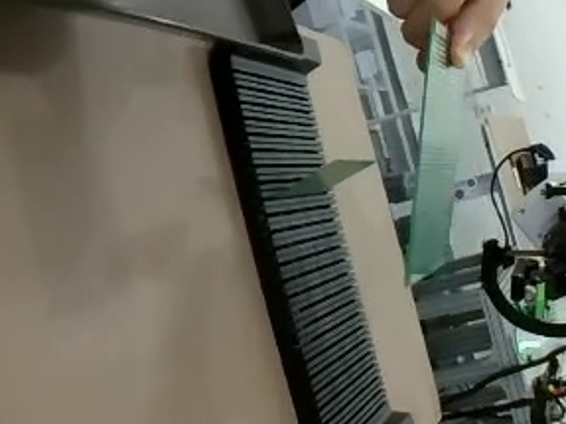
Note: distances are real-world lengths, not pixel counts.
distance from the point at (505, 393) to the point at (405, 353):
1763 mm
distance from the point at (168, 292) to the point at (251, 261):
136 mm
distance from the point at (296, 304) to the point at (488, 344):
2047 mm
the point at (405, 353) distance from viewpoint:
957 mm
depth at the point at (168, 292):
539 mm
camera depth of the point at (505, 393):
2519 mm
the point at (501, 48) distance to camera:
3412 mm
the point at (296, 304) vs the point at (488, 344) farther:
the point at (488, 344)
